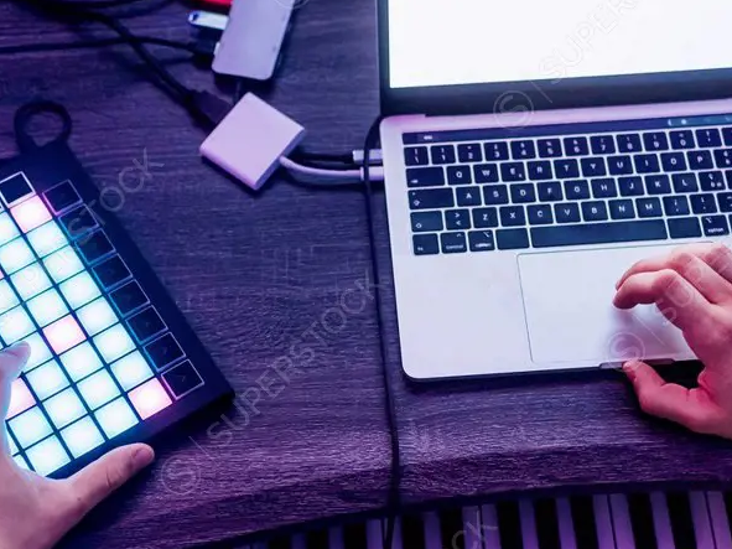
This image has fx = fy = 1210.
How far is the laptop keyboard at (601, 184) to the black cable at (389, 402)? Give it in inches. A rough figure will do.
8 inches.
